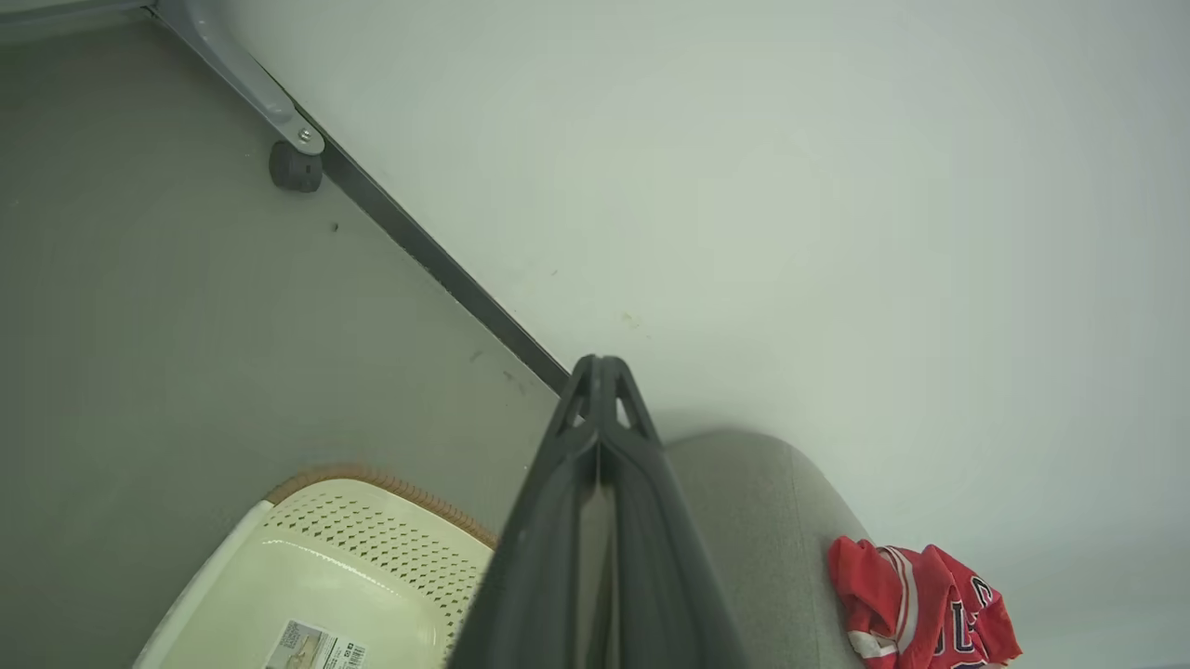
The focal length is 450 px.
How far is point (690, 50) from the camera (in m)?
0.422
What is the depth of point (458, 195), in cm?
56.9
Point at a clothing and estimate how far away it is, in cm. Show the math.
Position in the image: (927, 616)
Edges: (843, 603), (1003, 603)
Apparent span = 1003 - 843 = 160 px
True span ≈ 15.9 cm
Depth = focal length * true span / apparent span = 450 * 15.9 / 160 = 44.7 cm
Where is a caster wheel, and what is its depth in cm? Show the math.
Position in the image: (295, 168)
Edges: (269, 161), (322, 174)
Apparent span = sqrt((322 - 269)^2 + (174 - 161)^2) = 55 px
True span ≈ 5.9 cm
Depth = focal length * true span / apparent span = 450 * 5.9 / 55 = 48.3 cm
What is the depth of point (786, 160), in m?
0.470
